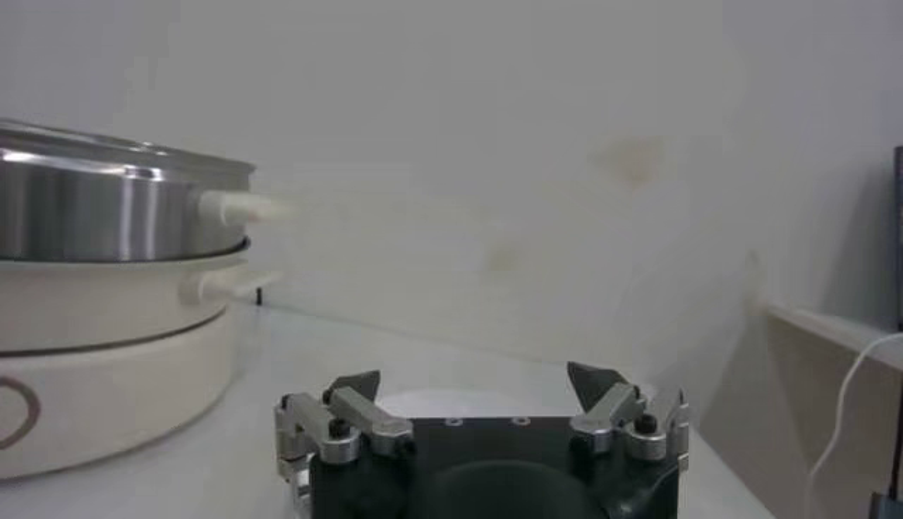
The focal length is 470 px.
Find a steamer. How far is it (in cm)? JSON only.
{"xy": [107, 291], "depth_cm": 29.4}
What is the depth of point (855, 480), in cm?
66.1
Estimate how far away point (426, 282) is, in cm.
70.6
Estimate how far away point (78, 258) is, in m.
0.279
